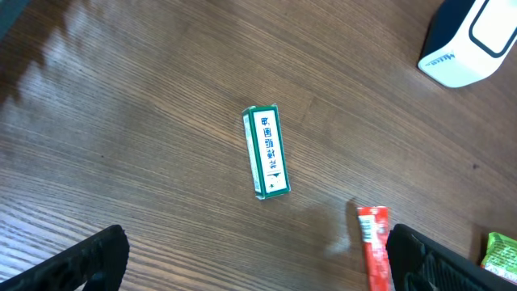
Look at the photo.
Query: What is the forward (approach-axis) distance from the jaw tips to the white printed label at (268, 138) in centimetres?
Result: 17.7
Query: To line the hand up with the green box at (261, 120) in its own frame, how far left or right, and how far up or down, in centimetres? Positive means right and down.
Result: [0.2, 2.3]
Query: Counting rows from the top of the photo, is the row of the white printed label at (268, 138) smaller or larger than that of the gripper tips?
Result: smaller
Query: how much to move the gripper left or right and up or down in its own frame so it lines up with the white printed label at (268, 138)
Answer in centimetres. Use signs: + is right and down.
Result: [1.0, 4.1]
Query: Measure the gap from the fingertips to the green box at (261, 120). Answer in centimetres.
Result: 18.5
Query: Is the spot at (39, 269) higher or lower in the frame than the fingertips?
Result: lower
